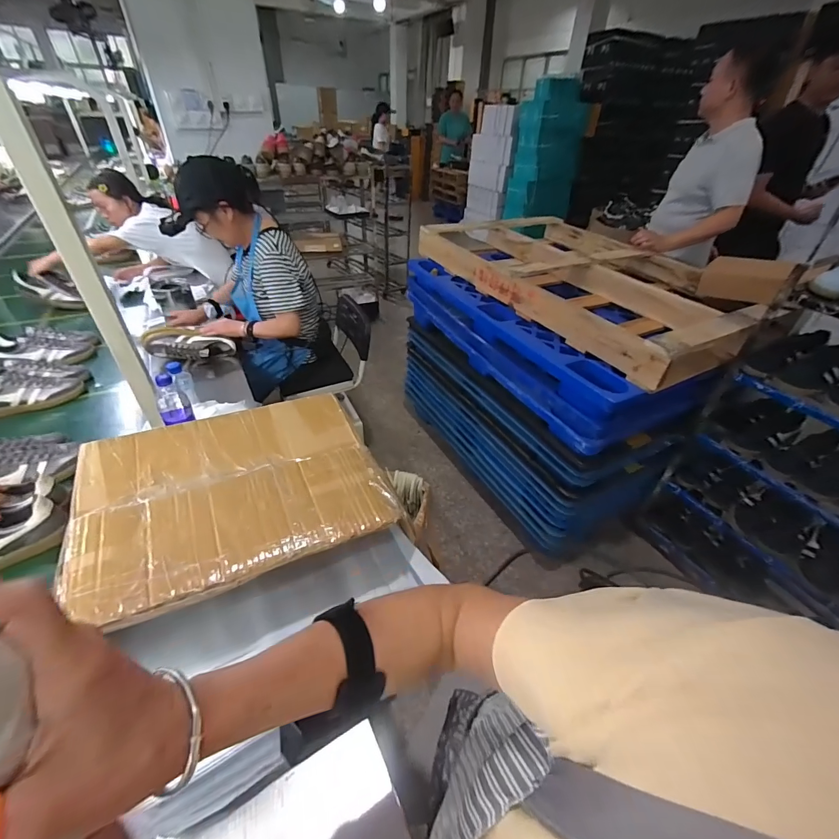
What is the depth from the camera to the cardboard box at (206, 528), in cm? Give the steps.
Opposite edges: (53, 586), (380, 469)
Physical size parallel to the image plane ≈ 47.9 cm
Size in the image = sqrt((380 - 53)^2 + (586 - 469)^2) = 347 px
Focal length ≈ 380 px
Distance = focal length * physical size / size in the image = 380 * 47.9 / 347 = 52.5 cm
